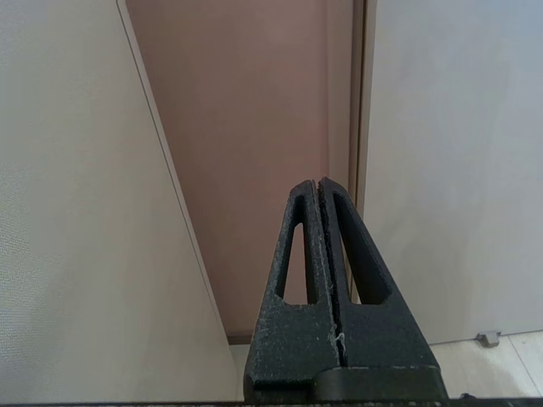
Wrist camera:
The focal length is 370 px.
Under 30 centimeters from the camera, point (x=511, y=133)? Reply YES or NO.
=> NO.
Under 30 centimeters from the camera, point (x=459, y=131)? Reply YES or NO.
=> NO.
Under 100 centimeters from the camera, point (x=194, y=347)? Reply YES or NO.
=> YES.
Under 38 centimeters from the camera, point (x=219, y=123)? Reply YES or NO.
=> NO.
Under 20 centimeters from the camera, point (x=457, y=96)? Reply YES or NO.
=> NO.
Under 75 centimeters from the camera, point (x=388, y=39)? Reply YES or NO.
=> YES.
